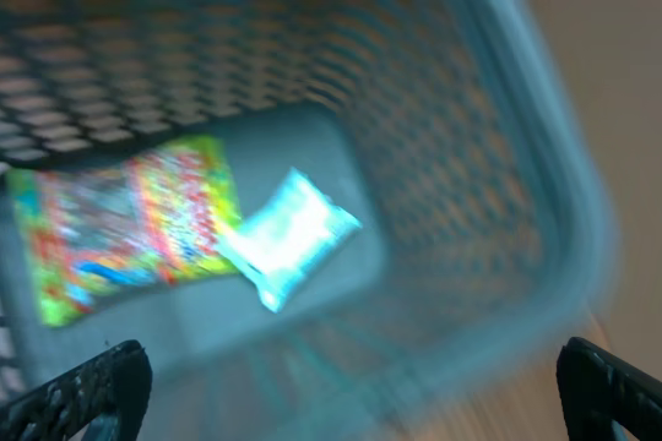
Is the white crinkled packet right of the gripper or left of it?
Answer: left
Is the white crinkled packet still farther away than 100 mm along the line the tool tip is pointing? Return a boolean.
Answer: true
